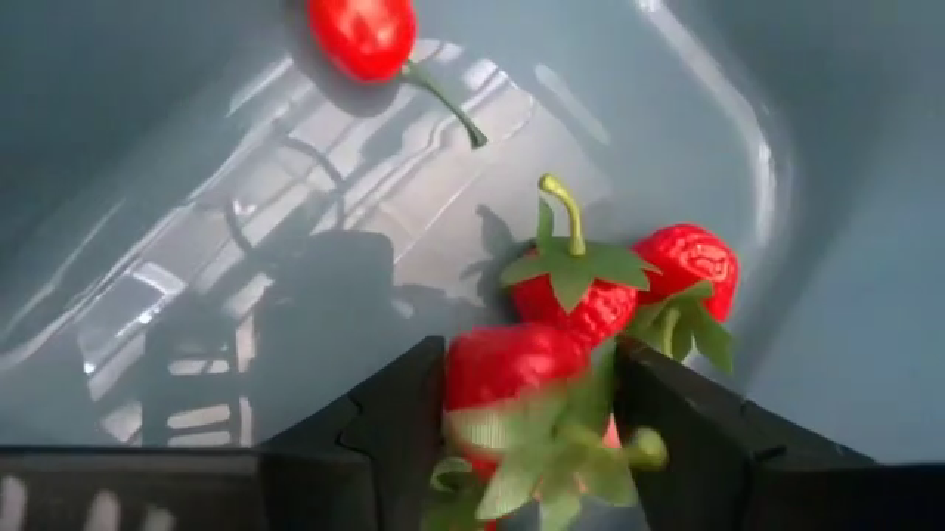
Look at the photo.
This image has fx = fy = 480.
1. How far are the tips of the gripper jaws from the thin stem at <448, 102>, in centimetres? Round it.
My estimate: 7 centimetres.
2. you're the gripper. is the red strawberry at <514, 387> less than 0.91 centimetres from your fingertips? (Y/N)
N.
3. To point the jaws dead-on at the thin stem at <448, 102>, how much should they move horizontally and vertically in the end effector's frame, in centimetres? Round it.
You'd move 2 centimetres left and 5 centimetres up.
